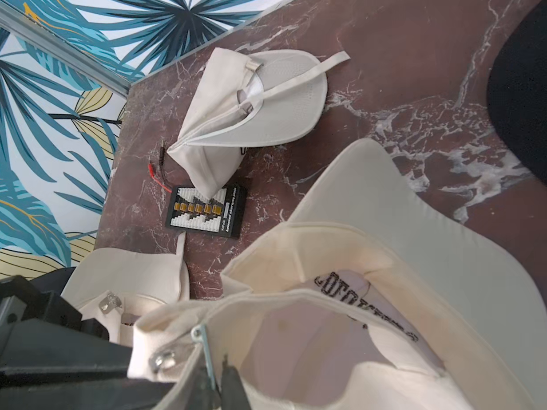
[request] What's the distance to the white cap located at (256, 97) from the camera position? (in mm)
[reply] 389 mm
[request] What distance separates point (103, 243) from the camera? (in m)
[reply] 0.582 m
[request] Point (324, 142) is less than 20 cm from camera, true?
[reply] No
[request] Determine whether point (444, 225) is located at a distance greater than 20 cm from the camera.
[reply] Yes
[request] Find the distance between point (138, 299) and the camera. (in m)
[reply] 0.402 m
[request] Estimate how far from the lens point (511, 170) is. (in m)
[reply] 0.277 m
